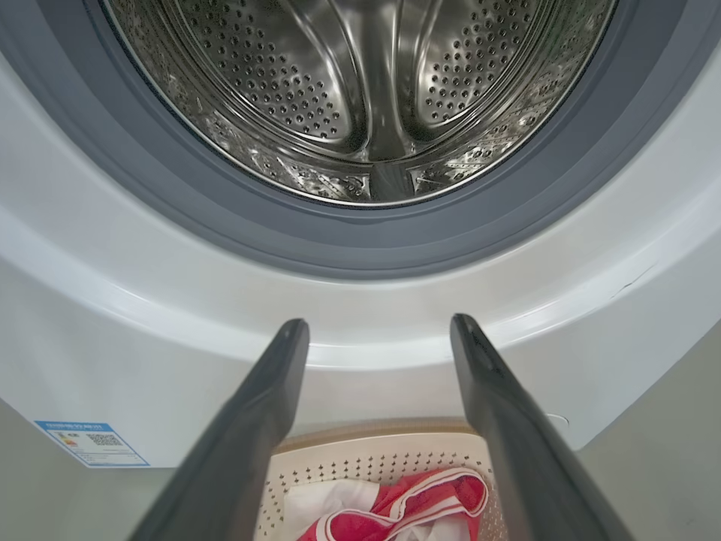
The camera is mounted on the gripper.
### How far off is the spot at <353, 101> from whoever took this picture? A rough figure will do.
43 centimeters

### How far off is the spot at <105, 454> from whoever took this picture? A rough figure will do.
38 centimeters

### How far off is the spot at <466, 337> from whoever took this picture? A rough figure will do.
8 centimeters

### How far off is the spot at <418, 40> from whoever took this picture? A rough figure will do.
38 centimeters

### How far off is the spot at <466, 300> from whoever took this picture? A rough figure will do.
26 centimeters

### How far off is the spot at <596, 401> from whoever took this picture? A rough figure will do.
33 centimeters

